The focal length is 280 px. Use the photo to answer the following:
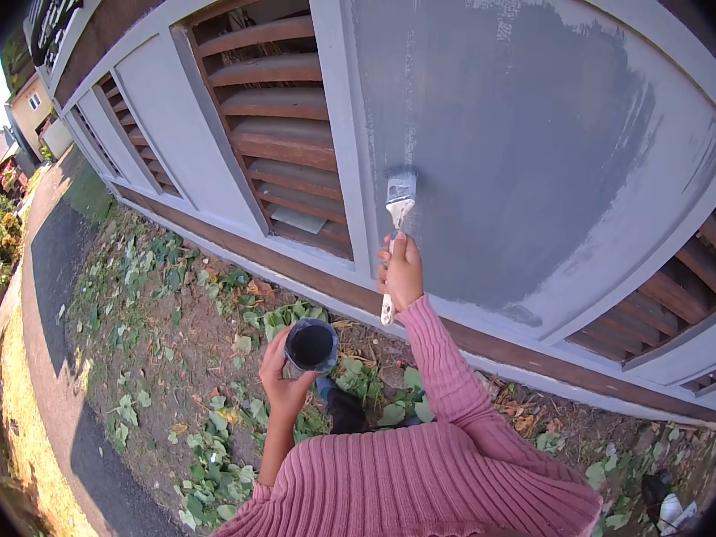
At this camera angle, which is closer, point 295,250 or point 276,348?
point 276,348

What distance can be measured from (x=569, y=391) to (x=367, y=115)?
146.0cm

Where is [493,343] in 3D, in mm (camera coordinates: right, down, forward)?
(499, 276, 901)

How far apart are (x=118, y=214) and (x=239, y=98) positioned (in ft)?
9.414

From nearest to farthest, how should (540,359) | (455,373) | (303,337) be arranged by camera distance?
(455,373) < (303,337) < (540,359)

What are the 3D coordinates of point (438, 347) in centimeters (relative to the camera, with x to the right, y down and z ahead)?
(10.4, 10.2, 33.4)

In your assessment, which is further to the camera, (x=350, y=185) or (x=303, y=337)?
(x=350, y=185)

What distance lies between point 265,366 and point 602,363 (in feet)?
3.566

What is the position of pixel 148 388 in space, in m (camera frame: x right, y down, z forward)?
(-1.332, 0.761, 1.242)

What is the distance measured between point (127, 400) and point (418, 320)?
2010 mm

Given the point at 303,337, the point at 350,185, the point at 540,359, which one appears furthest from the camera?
the point at 540,359

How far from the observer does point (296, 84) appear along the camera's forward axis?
552mm

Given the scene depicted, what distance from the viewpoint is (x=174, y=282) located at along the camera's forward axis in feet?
5.175

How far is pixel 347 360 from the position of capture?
129.3cm

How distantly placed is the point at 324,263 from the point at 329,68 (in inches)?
26.42

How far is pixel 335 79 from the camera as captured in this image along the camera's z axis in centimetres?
33.8

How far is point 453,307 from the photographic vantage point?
760 millimetres

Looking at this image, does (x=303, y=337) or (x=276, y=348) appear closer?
(x=276, y=348)

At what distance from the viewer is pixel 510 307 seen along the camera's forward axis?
63.7 cm

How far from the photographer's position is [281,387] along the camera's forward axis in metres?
0.325

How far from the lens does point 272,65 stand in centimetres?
40.9

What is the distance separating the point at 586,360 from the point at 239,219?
1.373 meters

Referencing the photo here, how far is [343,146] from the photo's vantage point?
44.9 centimetres
